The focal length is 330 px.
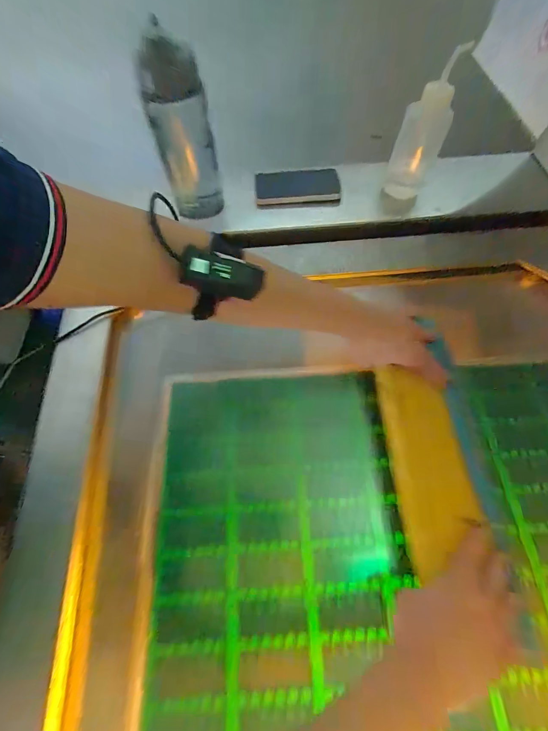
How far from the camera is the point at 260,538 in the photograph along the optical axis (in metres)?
0.432

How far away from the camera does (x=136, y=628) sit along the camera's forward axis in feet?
1.291

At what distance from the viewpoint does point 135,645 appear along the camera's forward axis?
38.7cm

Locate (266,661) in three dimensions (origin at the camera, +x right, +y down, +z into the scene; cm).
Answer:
(-0.9, 31.0, 38.3)

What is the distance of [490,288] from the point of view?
60.7 cm

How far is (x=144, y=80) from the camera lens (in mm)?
389

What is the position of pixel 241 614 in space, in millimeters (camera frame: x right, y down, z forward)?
(-37, 277, 401)

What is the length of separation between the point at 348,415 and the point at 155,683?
35.9cm

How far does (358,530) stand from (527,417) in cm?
28.7

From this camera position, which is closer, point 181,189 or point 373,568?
point 373,568

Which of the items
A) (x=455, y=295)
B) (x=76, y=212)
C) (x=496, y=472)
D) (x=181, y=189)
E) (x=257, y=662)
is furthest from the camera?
(x=455, y=295)

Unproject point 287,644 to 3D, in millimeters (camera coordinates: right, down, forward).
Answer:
(14, 296, 386)

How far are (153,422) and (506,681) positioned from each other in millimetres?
501

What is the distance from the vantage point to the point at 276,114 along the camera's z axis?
65.4cm

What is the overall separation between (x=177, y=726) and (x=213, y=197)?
28.23 inches

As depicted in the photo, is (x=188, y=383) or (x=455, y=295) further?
(x=455, y=295)

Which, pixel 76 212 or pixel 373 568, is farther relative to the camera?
pixel 373 568

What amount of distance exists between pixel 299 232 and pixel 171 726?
0.643m

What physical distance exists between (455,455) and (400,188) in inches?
18.68

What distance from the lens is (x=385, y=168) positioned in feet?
1.965

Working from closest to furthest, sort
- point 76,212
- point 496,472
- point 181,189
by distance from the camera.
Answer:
point 76,212, point 496,472, point 181,189

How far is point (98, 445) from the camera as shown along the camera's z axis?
47.0 centimetres

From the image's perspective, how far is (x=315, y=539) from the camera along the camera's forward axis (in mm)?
427
